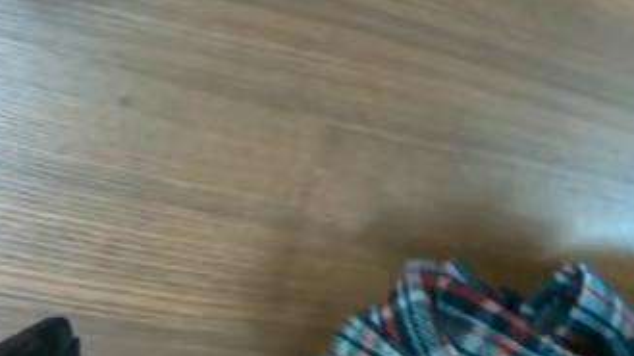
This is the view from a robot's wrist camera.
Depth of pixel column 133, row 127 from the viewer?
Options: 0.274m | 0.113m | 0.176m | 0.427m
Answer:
0.274m
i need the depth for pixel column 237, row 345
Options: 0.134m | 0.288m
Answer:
0.288m
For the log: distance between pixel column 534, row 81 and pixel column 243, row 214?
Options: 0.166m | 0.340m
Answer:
0.166m
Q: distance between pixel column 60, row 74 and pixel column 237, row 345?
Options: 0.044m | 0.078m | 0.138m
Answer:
0.138m
